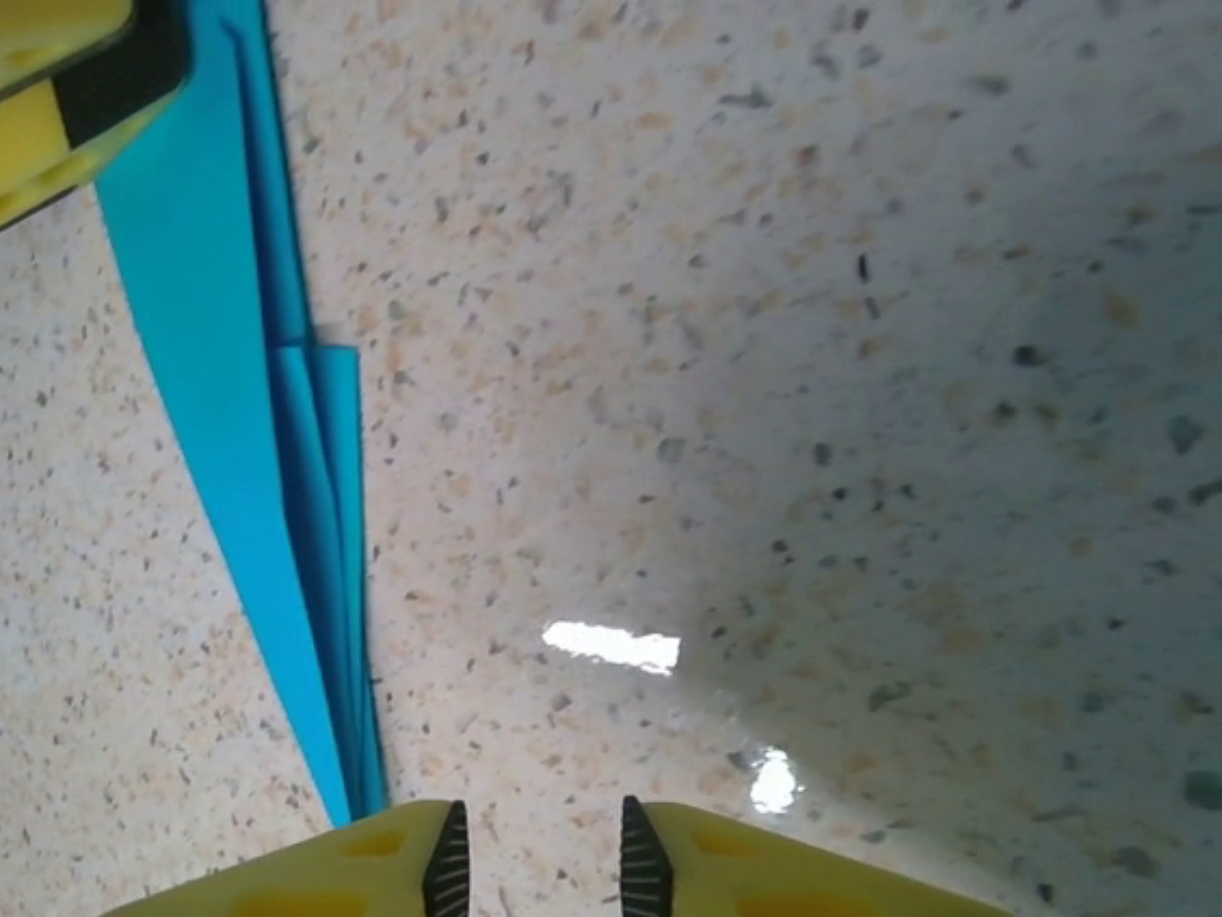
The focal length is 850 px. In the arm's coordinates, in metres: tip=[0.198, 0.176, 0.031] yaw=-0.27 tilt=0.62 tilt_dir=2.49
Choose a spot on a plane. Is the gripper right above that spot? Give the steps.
Plane: at (238, 412)
Going straight down, the gripper lands at: (649, 746)
Offset right in the image ≈ -0.076 m
Offset up in the image ≈ 0.041 m
Image right, in the arm's axes = (cos(yaw), sin(yaw)) = (cos(-0.27), sin(-0.27)) = (0.964, -0.267)
Image up, in the arm's axes = (-sin(yaw), cos(yaw)) = (0.267, 0.964)
Move = offset right × image right + offset up × image up = -0.076 × (0.964, -0.267) + 0.041 × (0.267, 0.964) = (-0.062, 0.060) m
Target = tip + move = (0.198, 0.176) + (-0.062, 0.060) = (0.136, 0.236) m
Length of the move = √((-0.062)² + 0.060²) = 0.086 m
Lined up (within 0.02 m)? 0.086 ≥ 0.02, so no
